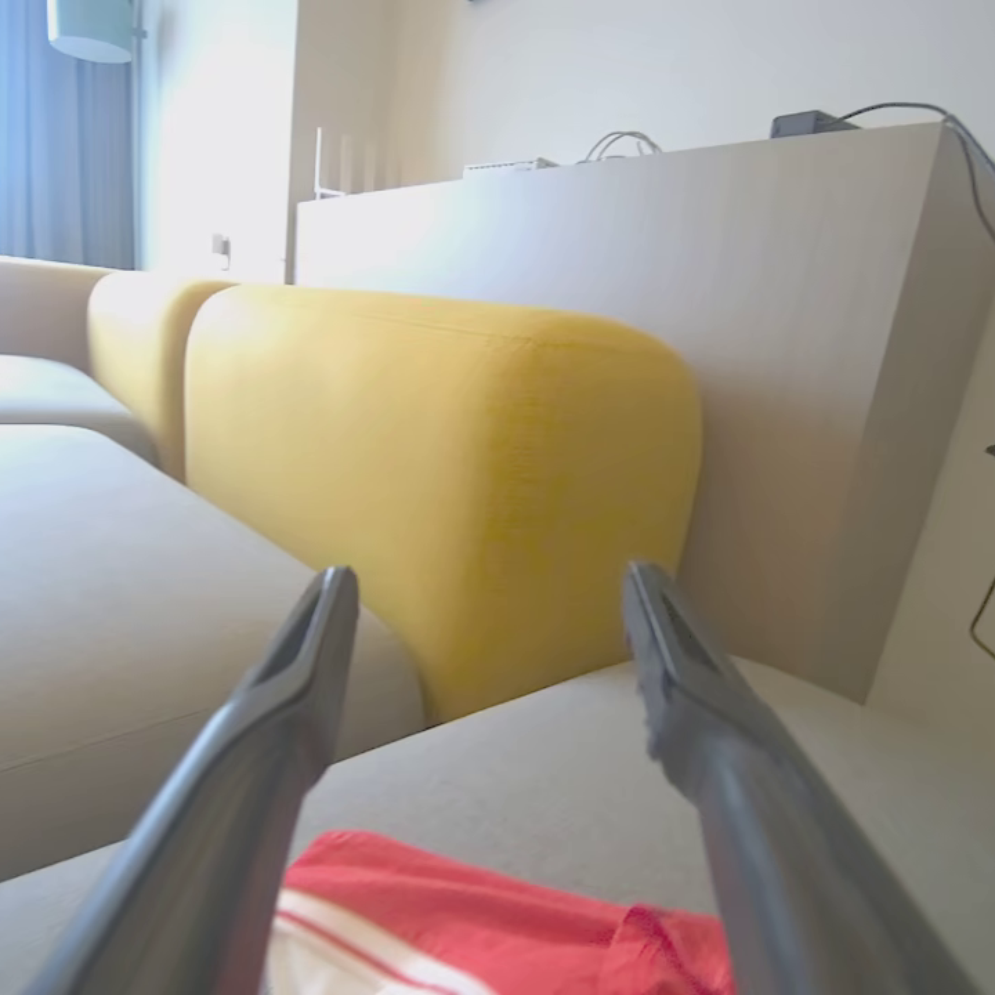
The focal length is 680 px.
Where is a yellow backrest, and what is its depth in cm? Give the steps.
Location: (445, 444)
Opposite edges: (418, 664), (452, 301)
Span in the image = √((452 - 418)² + (664 - 301)²) = 365 px
Real span ≈ 39.5 cm
Depth = focal length · real span / span in the image = 680 · 39.5 / 365 = 73.6 cm
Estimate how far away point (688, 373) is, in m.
0.719
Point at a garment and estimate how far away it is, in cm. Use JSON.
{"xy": [402, 923], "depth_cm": 29.3}
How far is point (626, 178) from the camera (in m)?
0.849
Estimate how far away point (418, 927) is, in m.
0.291
